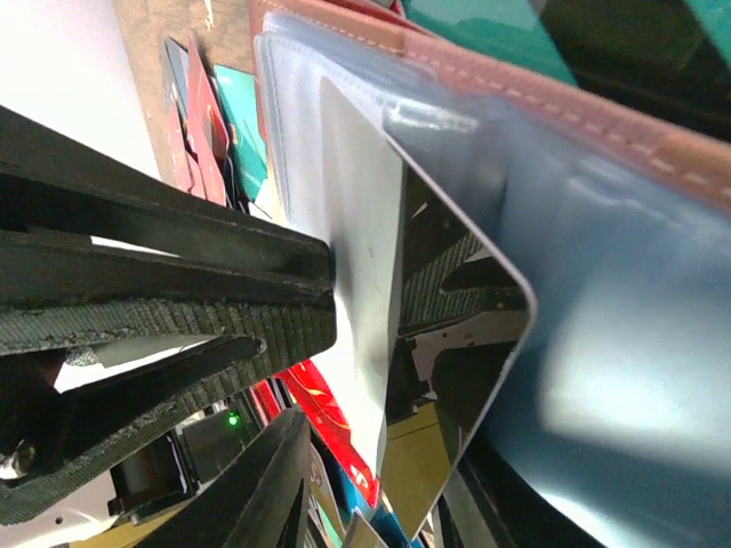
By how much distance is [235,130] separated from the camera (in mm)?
183

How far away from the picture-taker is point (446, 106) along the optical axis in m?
0.059

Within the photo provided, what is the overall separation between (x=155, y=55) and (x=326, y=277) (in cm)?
28.3

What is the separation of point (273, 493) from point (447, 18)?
3.07 inches

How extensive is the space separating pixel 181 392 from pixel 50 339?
0.032m

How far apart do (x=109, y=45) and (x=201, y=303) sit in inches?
21.76

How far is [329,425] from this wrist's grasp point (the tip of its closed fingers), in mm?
77

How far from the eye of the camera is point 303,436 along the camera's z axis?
9.0 cm

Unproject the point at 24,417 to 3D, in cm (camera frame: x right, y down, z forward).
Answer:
(-6.1, 2.6, 7.9)

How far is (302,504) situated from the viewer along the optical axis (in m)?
0.091

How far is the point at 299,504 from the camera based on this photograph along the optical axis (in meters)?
0.091

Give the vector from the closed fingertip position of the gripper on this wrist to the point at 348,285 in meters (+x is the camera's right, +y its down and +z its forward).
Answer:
(-0.005, -0.032, 0.001)

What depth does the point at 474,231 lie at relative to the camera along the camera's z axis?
0.061m

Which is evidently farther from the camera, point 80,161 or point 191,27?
point 191,27

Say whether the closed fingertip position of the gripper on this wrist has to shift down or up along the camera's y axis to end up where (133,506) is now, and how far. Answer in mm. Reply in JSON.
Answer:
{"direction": "down", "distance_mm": 169}

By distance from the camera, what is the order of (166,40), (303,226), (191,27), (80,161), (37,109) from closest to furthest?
(80,161), (303,226), (191,27), (166,40), (37,109)

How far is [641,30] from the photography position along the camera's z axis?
4.4 cm

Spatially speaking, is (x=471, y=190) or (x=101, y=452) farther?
(x=101, y=452)

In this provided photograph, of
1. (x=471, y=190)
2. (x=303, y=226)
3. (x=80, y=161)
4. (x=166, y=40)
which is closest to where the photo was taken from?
(x=471, y=190)

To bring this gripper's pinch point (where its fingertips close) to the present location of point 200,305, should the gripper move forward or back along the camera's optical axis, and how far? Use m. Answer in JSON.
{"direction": "back", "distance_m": 0.026}

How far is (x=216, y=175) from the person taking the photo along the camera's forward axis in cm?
21.4

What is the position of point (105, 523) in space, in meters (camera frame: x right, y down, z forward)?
(-0.216, 0.209, 0.369)

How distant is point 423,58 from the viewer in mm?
69

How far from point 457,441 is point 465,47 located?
60 millimetres

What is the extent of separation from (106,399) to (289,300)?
49 mm

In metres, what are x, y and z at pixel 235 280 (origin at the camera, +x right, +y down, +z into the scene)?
(-0.022, 0.001, 0.077)

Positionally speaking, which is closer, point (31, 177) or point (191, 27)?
point (31, 177)
